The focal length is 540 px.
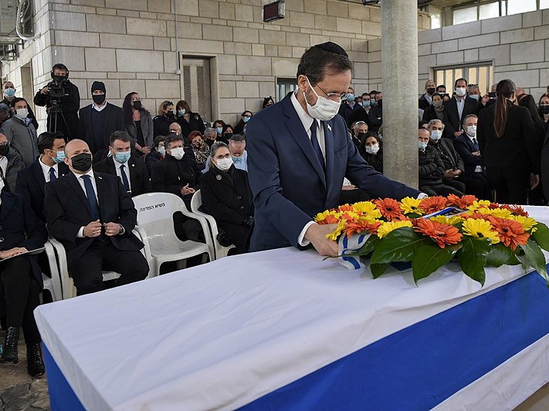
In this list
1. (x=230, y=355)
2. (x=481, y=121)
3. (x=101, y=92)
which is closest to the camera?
(x=230, y=355)

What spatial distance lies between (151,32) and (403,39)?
20.7ft

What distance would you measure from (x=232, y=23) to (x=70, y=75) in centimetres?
383

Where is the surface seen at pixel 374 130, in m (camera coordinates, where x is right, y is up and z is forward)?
(1.96, 1.46, 10.45)

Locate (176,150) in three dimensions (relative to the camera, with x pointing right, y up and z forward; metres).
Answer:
(-1.14, 0.63, 6.20)

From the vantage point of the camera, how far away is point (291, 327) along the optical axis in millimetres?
1295

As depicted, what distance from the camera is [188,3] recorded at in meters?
11.1

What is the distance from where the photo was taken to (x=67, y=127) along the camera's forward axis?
7341 millimetres

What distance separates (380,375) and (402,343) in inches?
4.6

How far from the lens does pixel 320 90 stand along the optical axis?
209cm

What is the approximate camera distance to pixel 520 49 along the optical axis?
38.6 ft

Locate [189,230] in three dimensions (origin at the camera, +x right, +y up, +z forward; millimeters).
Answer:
(-799, -233, 5040)

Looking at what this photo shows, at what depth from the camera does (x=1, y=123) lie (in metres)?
6.89

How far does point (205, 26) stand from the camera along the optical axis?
11.4 m

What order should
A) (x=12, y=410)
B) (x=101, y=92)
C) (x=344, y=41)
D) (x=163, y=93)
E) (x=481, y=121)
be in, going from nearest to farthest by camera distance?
(x=12, y=410) → (x=481, y=121) → (x=101, y=92) → (x=163, y=93) → (x=344, y=41)

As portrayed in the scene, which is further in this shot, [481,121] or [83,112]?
[83,112]

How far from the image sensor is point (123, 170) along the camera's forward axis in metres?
5.51

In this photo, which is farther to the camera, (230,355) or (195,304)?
(195,304)

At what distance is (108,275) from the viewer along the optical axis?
3.97m

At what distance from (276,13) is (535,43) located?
574cm

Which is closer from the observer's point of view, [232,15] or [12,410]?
[12,410]

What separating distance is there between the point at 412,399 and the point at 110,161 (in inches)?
182

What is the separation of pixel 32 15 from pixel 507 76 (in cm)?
1013
